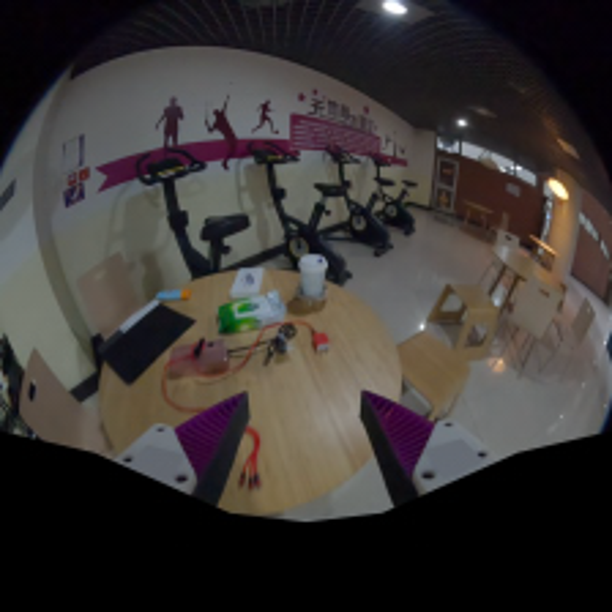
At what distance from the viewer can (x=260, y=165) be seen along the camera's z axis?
7.460 feet

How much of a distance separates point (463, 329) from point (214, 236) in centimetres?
171.7

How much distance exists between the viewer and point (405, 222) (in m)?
4.176

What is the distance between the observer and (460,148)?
4.815m

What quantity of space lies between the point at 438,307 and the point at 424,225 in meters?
3.940

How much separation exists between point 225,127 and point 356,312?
2191mm

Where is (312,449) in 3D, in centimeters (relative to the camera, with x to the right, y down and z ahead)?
(1.3, 28.3, 40.8)

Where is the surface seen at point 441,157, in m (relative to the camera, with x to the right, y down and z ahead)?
(4.188, -4.594, 5.417)

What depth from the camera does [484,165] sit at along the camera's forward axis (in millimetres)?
4563

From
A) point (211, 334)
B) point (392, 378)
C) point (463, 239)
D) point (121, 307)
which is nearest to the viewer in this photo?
point (392, 378)

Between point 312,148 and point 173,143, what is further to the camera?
point 312,148

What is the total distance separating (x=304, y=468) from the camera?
374 millimetres

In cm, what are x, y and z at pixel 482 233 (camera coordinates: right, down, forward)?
(504.1, -205.0, 521.4)

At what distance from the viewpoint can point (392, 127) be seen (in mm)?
4118

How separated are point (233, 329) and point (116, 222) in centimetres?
165.7

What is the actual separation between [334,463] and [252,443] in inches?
6.53

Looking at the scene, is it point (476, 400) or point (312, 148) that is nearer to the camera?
point (476, 400)

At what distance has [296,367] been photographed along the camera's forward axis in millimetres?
584

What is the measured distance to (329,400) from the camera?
0.505 m

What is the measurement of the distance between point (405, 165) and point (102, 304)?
7195mm

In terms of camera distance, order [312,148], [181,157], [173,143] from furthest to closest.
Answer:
[312,148], [181,157], [173,143]

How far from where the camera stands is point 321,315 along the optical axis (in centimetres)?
75.6

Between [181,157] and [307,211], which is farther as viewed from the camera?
[307,211]
